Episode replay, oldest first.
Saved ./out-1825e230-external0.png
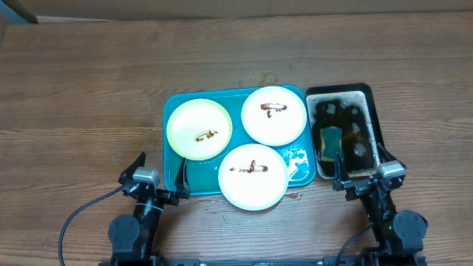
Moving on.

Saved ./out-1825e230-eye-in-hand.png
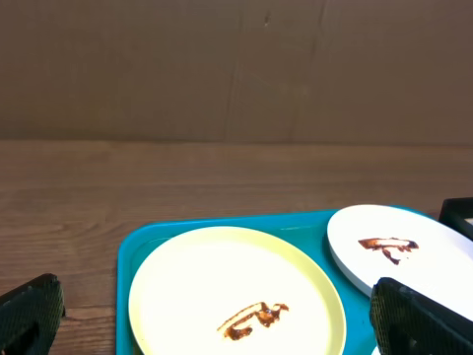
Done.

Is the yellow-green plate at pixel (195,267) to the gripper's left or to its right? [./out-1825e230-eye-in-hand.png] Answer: left
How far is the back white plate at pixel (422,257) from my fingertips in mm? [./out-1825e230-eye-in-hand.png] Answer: ~373 mm
